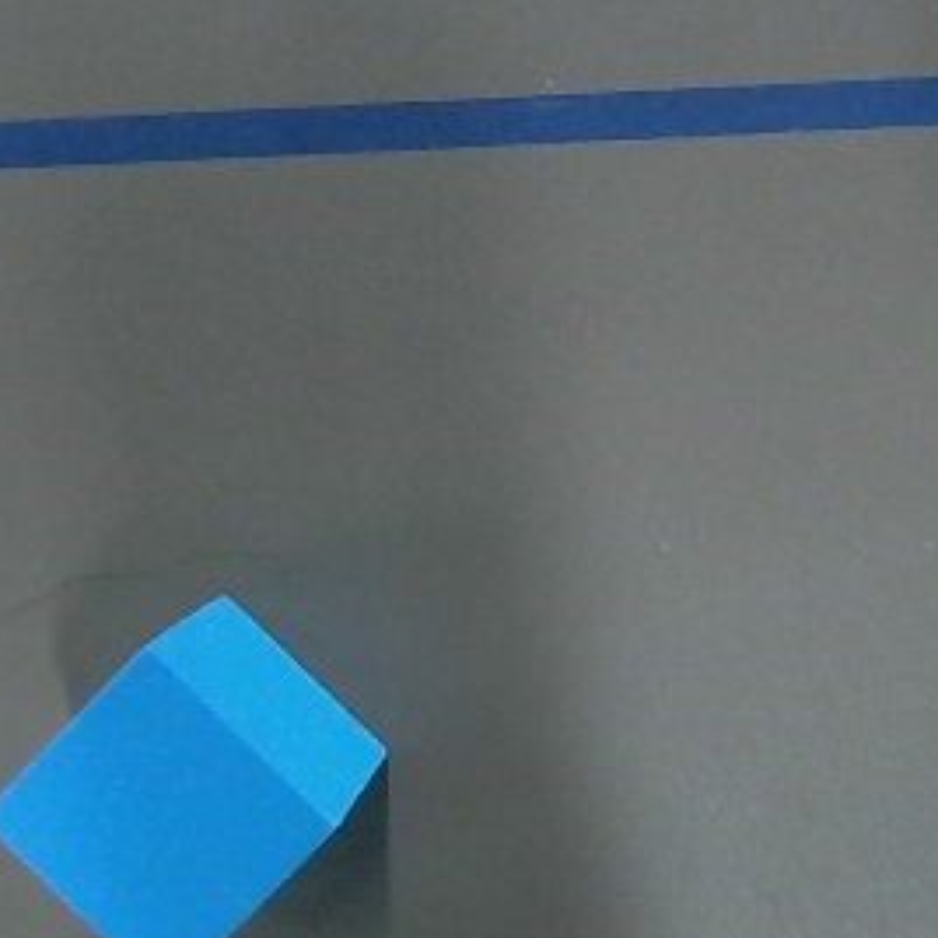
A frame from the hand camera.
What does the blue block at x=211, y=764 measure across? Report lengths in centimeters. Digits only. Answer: 6.4
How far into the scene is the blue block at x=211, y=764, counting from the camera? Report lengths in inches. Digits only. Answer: 11.9
